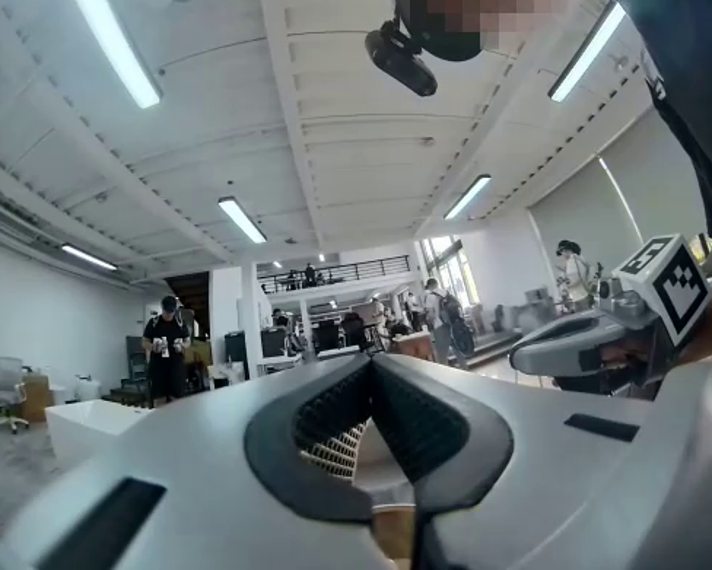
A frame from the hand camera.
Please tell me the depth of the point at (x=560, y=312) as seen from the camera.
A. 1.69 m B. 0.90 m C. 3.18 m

C

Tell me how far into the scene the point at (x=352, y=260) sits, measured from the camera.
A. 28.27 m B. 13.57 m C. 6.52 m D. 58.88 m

C

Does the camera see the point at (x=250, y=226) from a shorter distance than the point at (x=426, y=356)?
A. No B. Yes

B

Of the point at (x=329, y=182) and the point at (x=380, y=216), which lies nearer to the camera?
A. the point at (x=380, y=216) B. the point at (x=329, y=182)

B

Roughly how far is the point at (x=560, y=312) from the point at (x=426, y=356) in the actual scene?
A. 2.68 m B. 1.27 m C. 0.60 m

A

